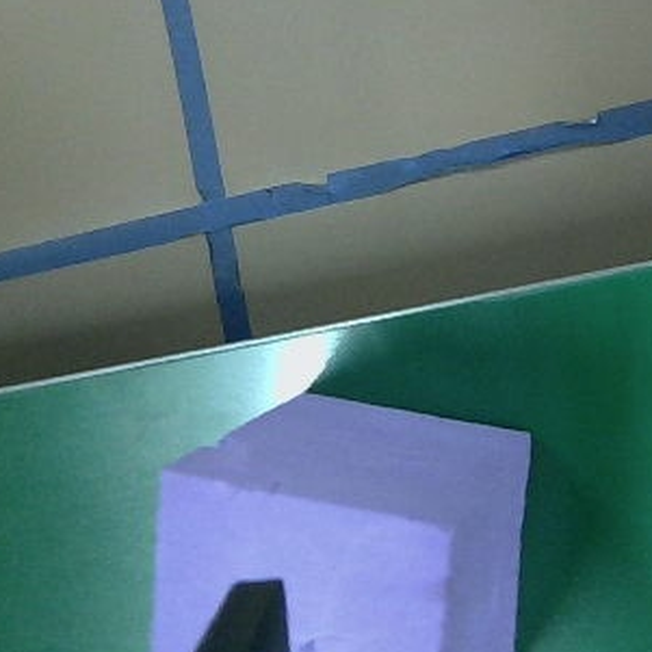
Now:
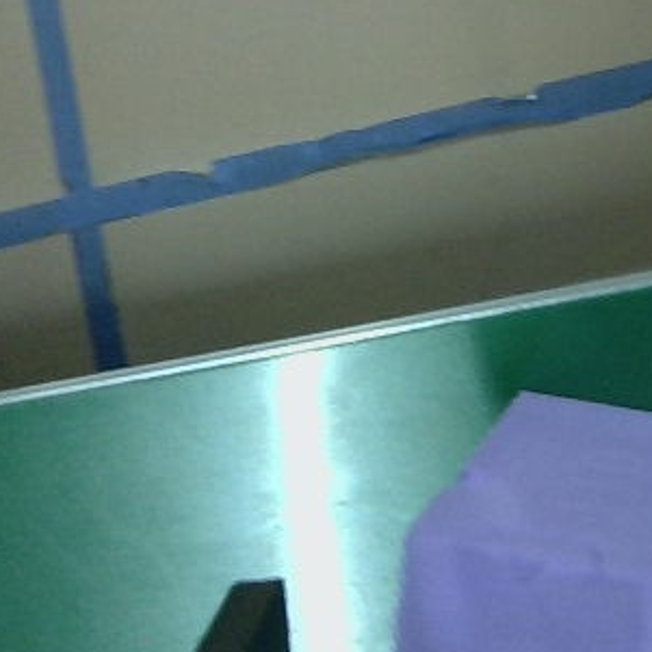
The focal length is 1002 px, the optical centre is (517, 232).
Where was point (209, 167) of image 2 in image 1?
[324, 180]
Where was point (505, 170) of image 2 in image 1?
[571, 181]
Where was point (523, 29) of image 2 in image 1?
[585, 67]
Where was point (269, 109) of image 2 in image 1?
[375, 132]
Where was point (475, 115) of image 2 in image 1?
[546, 137]
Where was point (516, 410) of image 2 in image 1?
moved
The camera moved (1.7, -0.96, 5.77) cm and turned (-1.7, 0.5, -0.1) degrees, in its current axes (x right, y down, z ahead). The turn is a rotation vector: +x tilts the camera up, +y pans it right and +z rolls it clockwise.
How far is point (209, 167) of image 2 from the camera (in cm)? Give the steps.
In image 1: (324, 180)
Lens distortion: small
Corrected for the turn = (324, 180) rotated by (1.7, -0.5, 0.1) degrees = (315, 150)
Parallax in x = 315 - 209 = 106 px
Pixels from centre = 315 - 517 = -202 px
Depth = (focal length * move right - pixels from centre * move ahead) / parallax = (1002 * 1.7 - (-202) * 5.77) / 106 = (1703.4 - (-1165.54)) / 106 = 2868.94 / 106 = 27.1 cm
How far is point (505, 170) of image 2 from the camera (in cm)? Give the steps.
In image 1: (571, 181)
Lens distortion: small
Corrected for the turn = (571, 181) rotated by (1.7, -0.5, 0.1) degrees = (562, 151)
Parallax in x = 562 - 505 = 57 px
Pixels from centre = 562 - 517 = 45 px
Depth = (focal length * move right - pixels from centre * move ahead) / parallax = (1002 * 1.7 - 45 * 5.77) / 57 = (1703.4 - 259.65) / 57 = 1443.75 / 57 = 25.3 cm
